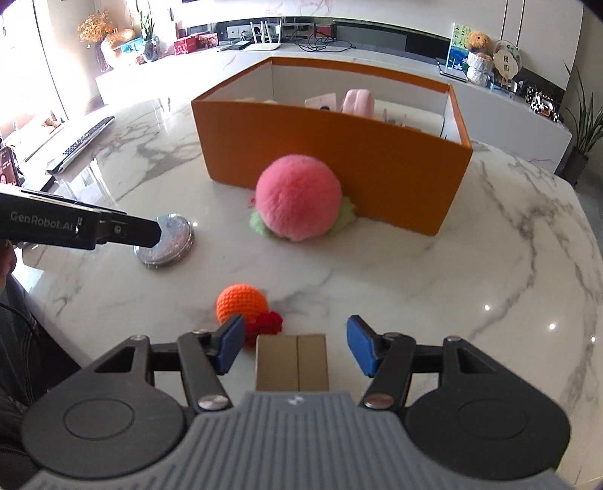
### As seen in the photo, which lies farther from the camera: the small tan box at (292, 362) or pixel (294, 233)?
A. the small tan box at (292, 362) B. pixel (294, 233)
B

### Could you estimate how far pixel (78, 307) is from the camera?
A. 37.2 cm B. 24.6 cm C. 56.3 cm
B

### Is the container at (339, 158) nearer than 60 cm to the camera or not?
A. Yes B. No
A

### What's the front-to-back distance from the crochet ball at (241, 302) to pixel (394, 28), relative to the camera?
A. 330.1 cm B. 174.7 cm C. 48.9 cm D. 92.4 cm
D

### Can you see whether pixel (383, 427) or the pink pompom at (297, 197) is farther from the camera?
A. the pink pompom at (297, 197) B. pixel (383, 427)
A

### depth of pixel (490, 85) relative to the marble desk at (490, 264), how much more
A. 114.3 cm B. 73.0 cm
B

